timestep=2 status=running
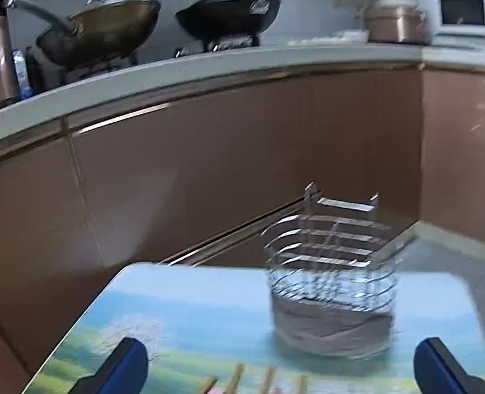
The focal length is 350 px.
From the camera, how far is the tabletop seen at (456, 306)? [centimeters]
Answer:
approximately 39.3 cm
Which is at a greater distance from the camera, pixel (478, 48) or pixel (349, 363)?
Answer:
pixel (478, 48)
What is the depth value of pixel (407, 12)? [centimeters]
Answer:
approximately 132.3 cm
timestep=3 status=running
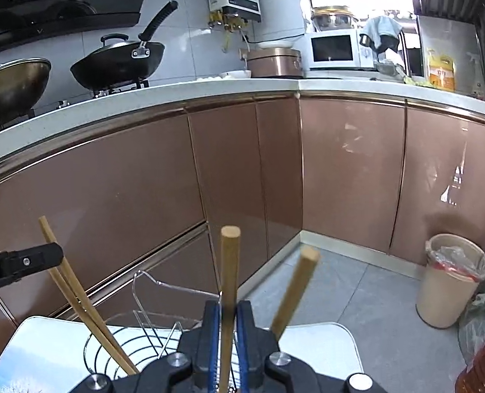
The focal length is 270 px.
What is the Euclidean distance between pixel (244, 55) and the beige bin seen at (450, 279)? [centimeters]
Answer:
approximately 161.9 cm
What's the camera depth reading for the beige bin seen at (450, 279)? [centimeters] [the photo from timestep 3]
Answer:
approximately 62.3 cm
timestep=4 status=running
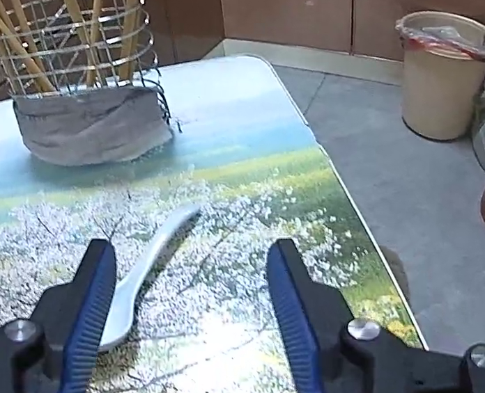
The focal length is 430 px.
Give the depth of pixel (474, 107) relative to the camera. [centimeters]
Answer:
approximately 98.7 cm
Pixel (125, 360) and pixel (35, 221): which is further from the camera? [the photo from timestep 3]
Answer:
pixel (35, 221)
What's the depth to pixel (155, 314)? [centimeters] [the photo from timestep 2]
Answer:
approximately 49.4 cm
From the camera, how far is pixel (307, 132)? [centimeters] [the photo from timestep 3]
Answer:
approximately 109.4 cm
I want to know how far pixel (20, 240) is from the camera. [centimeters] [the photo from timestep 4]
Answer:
approximately 31.8 cm
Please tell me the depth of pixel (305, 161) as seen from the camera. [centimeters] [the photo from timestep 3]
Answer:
approximately 114.9 cm
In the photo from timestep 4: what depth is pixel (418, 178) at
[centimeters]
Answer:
approximately 99.3 cm
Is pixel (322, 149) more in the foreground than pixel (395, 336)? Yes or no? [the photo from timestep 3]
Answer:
no
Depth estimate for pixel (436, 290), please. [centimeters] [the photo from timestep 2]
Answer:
approximately 43.2 cm
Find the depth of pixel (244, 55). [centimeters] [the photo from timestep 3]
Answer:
approximately 154.5 cm
